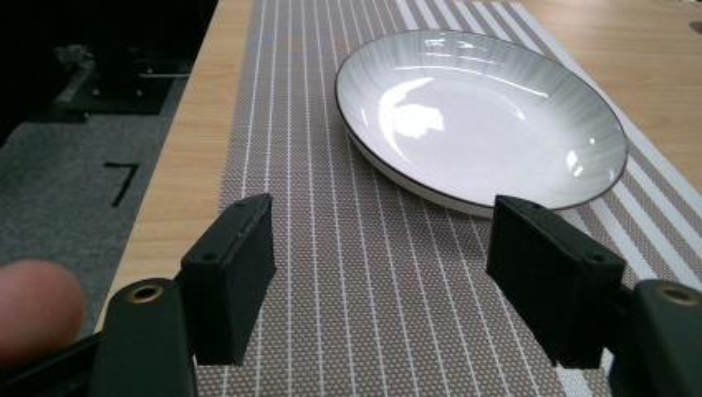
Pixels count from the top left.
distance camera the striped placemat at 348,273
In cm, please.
That's 17.6 cm.
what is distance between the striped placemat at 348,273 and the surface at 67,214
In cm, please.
My estimate is 106.5 cm.
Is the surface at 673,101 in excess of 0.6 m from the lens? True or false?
False.
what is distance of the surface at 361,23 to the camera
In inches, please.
The surface at 361,23 sits about 13.6 in away.
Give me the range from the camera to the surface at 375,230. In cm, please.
Depth: 19.3 cm.
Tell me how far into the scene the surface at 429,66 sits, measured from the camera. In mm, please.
282 mm or so.
